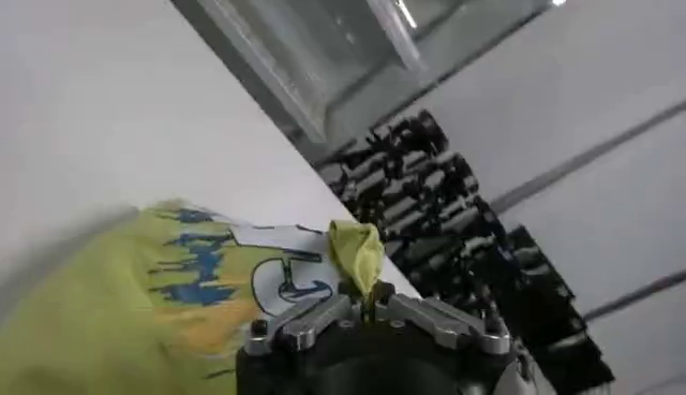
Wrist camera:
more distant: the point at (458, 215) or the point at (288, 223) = the point at (458, 215)
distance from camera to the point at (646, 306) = 2.46 m
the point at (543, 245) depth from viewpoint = 2.19 m
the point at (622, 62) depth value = 1.64 m
